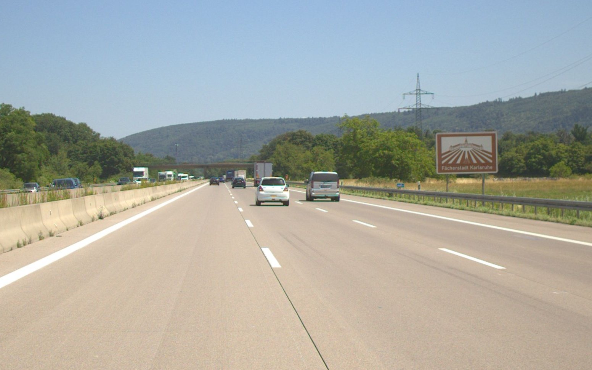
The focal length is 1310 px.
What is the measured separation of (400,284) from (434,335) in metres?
5.90

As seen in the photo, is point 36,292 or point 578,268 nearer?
point 36,292

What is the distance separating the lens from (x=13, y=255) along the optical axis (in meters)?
24.6

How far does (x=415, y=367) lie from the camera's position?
34.6 ft

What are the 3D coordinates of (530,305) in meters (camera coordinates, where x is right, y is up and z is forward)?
(2.82, -1.45, 15.78)

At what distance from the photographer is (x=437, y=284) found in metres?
18.6

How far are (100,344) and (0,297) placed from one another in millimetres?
4918

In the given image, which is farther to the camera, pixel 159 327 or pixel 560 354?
pixel 159 327

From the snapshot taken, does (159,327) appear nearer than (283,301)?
Yes

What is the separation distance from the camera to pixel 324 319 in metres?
14.0

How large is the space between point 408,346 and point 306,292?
17.8 feet

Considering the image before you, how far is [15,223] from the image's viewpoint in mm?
26589

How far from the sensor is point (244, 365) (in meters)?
10.6

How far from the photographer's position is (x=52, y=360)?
10.8 m

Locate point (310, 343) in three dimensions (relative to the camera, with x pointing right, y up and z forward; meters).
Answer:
(0.14, -1.46, 12.11)

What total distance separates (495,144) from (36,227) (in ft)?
168

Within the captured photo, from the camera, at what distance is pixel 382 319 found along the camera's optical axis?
1408 centimetres

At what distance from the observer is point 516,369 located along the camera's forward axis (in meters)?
10.5

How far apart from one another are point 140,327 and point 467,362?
3.75 m

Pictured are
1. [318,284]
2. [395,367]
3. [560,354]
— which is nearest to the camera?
[395,367]

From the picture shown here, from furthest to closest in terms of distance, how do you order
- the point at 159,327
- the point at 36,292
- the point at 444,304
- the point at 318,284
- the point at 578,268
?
1. the point at 578,268
2. the point at 318,284
3. the point at 36,292
4. the point at 444,304
5. the point at 159,327

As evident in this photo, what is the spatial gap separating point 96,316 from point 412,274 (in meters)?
7.51

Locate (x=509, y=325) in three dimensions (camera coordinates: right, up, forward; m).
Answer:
(2.22, -1.46, 13.64)
